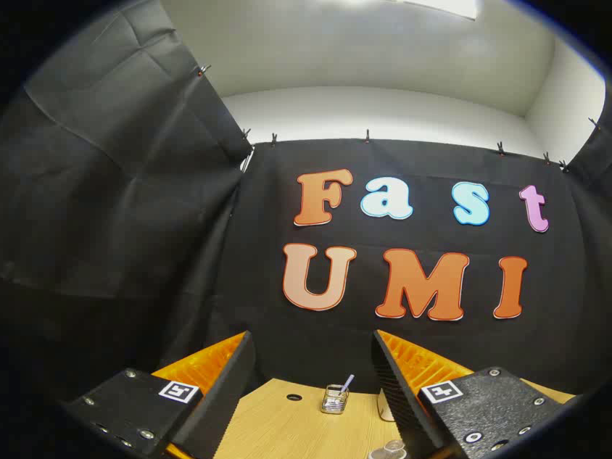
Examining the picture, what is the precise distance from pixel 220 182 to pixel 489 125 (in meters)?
2.575

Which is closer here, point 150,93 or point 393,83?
point 150,93

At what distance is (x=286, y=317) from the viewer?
2.854 ft

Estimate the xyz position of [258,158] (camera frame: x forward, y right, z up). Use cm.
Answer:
(129.4, -27.5, 46.8)

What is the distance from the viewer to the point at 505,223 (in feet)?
2.500

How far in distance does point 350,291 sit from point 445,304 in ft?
1.194

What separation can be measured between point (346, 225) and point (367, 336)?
508 mm

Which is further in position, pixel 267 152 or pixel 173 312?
pixel 267 152

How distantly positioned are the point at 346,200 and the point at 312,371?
2.702ft

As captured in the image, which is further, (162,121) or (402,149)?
(402,149)

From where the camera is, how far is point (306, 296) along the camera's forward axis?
883 millimetres

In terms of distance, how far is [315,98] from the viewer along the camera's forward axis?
2292 millimetres

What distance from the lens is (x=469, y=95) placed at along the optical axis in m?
1.775

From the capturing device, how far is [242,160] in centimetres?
124.5

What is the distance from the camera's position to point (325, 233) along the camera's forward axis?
97.3cm

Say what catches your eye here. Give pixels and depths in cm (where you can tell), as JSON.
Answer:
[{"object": "cup", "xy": [335, 399], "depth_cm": 54.5}, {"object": "flat printed paper-like marker", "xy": [179, 391]}]

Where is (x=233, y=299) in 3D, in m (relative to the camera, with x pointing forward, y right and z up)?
(0.952, -0.314, -0.345)

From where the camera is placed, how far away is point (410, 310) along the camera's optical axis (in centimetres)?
74.4
